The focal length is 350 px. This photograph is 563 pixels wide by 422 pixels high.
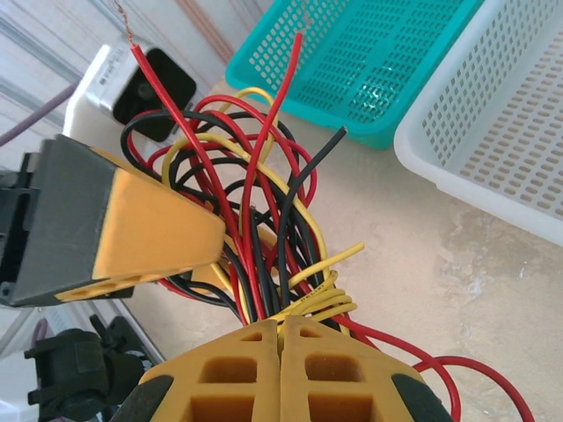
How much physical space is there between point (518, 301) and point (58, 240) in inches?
14.88

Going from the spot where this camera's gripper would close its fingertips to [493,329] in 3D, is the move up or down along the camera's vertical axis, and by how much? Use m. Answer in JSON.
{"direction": "down", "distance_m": 0.081}

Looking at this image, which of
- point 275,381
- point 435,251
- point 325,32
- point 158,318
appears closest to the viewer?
point 275,381

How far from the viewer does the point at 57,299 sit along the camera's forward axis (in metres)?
0.12

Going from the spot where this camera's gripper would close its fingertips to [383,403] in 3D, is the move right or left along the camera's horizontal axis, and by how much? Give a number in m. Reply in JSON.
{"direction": "right", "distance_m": 0.016}

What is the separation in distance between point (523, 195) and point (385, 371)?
0.37 meters

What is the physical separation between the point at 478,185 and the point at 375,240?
5.89 inches

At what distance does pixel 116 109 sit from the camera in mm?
166

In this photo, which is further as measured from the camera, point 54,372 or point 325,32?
point 325,32

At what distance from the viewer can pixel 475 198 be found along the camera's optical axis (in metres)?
0.28

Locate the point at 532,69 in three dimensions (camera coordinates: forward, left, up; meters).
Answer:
(0.394, -0.290, 0.161)

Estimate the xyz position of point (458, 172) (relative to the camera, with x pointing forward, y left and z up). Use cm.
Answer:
(39.0, -20.3, 4.1)

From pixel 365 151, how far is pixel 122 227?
0.40 m

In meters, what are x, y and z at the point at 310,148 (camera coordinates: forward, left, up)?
(0.500, -0.044, 0.088)

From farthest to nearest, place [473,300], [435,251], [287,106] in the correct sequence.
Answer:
[287,106], [435,251], [473,300]

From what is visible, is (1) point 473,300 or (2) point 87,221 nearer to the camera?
(2) point 87,221

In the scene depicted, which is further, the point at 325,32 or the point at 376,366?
the point at 325,32

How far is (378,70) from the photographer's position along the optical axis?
1.615ft

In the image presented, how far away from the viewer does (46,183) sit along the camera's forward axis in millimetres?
119

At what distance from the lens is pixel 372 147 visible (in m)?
0.45

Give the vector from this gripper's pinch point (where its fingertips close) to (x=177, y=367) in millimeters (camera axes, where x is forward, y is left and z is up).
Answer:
(-27, 21, 3)

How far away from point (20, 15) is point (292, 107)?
0.40 m

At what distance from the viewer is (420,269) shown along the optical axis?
14.82 inches

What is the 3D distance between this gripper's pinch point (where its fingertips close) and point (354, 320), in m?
0.32

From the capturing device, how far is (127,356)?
1.502 feet

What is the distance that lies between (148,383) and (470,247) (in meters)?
0.38

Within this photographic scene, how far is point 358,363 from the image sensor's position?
6.9 cm
